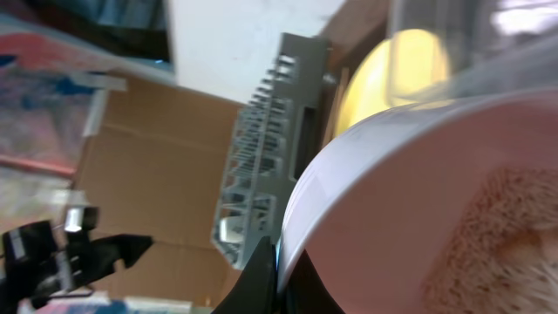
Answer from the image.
What's the distance from my viewpoint to pixel [537, 176]? Reply in plain English.
About 0.105 meters.
How far back from the lens is pixel [410, 68]? Reply in plain English.
Estimated at 0.308 meters.
How much depth separates pixel [339, 242] from pixel [240, 201]? Reply in plain English.
Pixel [240, 201] sits 0.831 meters further back.
